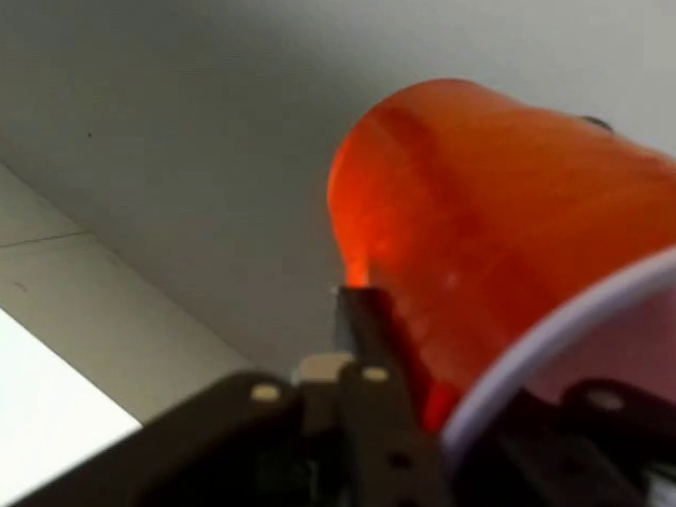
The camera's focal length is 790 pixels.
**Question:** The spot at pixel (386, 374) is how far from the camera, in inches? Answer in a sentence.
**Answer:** The spot at pixel (386, 374) has a depth from the camera of 5.1 in.

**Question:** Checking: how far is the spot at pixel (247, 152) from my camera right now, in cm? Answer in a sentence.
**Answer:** The spot at pixel (247, 152) lies at roughly 88.9 cm from the camera.

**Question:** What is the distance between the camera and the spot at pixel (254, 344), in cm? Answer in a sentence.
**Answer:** The spot at pixel (254, 344) sits 93.4 cm from the camera.

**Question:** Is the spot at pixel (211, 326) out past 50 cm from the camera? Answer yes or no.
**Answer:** yes

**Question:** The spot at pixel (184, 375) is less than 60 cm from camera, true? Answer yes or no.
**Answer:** no

